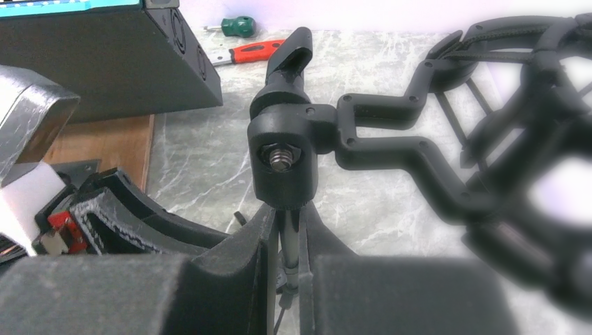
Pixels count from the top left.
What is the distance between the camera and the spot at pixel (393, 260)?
1.3 inches
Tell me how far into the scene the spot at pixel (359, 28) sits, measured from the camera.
22.2 inches
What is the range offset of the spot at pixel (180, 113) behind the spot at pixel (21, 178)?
13.3 inches
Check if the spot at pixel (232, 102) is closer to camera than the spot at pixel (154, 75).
no
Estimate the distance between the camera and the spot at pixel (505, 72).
20.6 inches
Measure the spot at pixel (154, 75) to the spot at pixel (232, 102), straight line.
7.8 inches
